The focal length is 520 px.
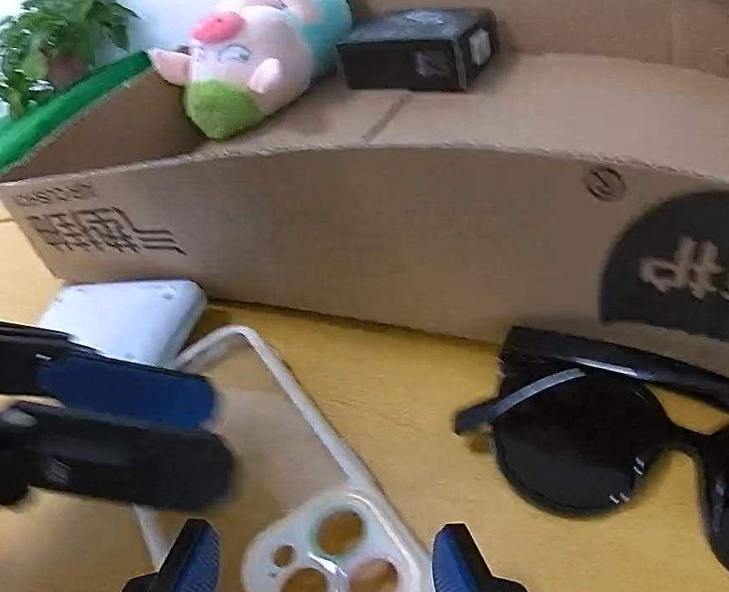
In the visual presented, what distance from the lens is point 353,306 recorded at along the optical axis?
20.1cm

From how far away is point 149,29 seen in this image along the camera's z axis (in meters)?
1.177

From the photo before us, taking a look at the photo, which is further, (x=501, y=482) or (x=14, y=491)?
(x=501, y=482)

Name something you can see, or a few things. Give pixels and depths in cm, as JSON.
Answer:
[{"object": "small black box", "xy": [416, 46], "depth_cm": 35.1}, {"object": "potted plant", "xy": [58, 29], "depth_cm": 100.5}, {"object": "cardboard box", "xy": [488, 233], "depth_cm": 14.4}, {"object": "pig plush", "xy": [252, 54], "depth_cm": 35.7}]

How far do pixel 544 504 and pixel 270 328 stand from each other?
0.454 feet

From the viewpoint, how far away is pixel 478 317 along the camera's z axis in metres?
0.173

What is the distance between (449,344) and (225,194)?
99 mm

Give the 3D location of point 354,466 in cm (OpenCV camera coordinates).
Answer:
(-0.3, 5.6, 16.3)

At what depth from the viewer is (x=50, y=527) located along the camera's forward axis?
174 millimetres

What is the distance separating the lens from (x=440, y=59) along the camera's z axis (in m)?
0.350

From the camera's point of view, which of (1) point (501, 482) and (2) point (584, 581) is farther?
(1) point (501, 482)

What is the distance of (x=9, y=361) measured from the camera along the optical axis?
142 millimetres

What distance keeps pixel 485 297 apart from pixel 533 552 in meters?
0.080

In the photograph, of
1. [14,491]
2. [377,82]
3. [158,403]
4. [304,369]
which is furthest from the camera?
[377,82]

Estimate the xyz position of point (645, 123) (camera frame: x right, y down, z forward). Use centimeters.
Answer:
(17.8, -11.7, 28.3)

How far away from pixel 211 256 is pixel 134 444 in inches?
4.86

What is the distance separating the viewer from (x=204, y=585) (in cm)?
9.3

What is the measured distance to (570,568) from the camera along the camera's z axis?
0.403 ft
